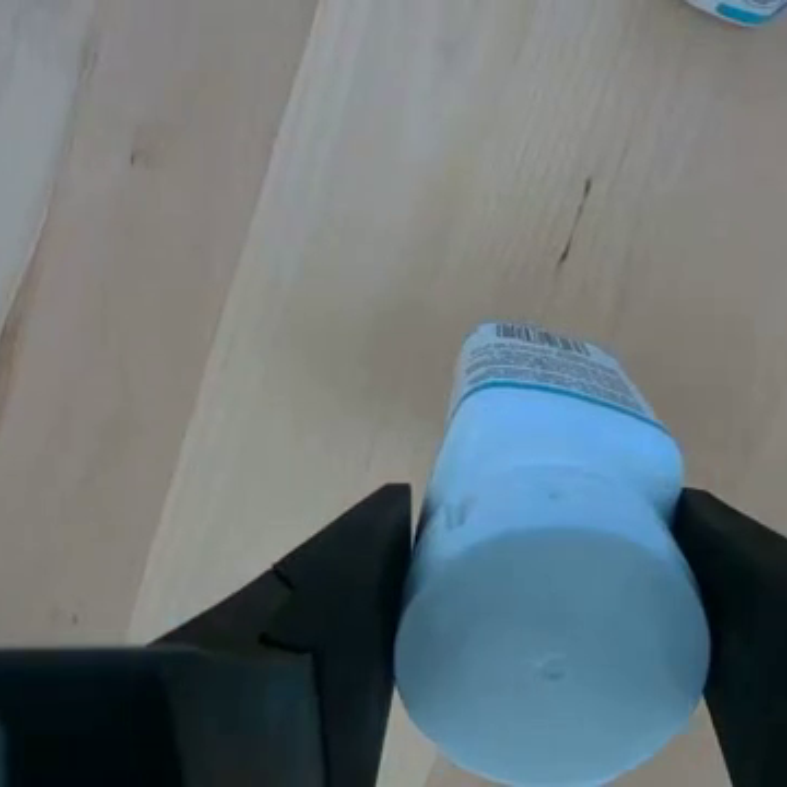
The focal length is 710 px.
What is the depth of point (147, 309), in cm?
17.7
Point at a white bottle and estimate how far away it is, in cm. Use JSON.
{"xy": [549, 562], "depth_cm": 8.4}
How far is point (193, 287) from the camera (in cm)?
17.6
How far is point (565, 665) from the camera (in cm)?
8.7
